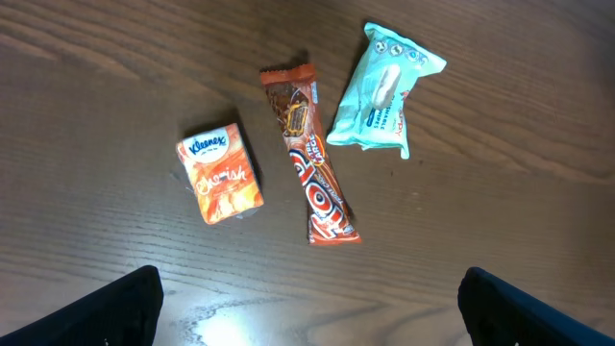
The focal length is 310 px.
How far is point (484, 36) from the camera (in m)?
0.357
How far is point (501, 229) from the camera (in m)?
0.383
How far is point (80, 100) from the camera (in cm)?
25.4
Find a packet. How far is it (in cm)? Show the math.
Location: (396, 61)
Endpoints: (370, 148), (407, 39)
Apparent size = sqrt((407 - 370)^2 + (148 - 39)^2) = 115 px
Actual size ≈ 10.9 cm
Depth = focal length * actual size / apparent size = 310 * 10.9 / 115 = 29.4 cm
